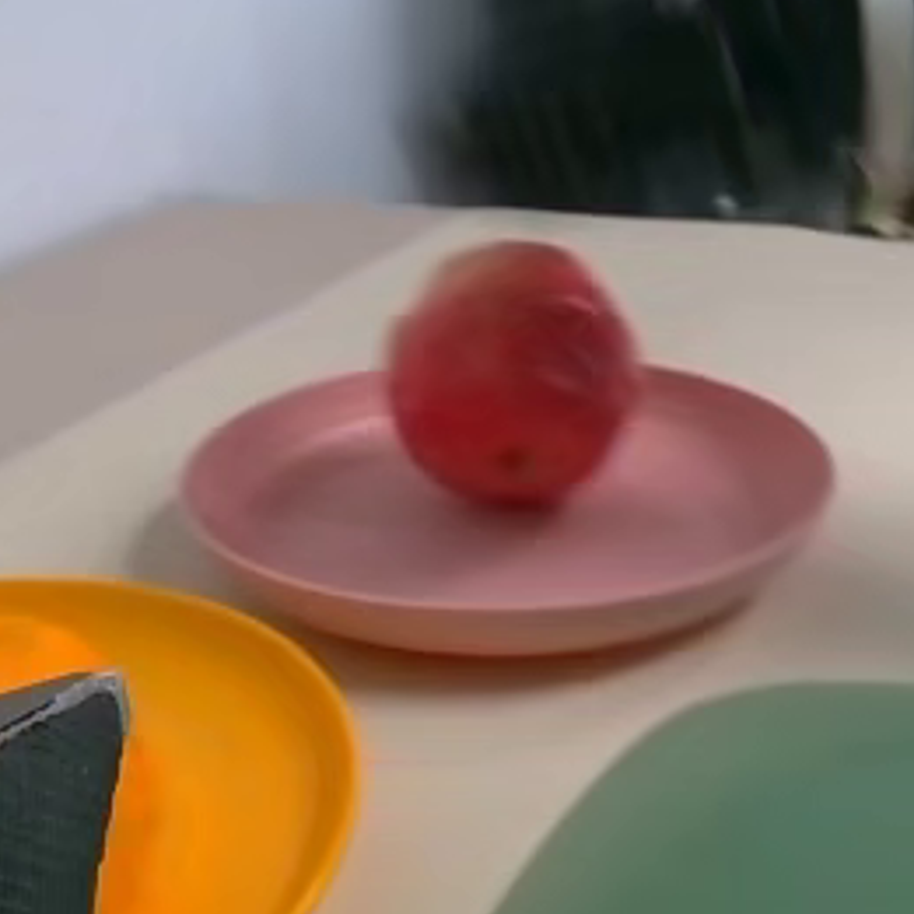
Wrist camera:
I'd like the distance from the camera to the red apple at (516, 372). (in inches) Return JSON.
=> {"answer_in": 14.8}
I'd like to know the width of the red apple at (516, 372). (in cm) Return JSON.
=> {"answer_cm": 6.8}
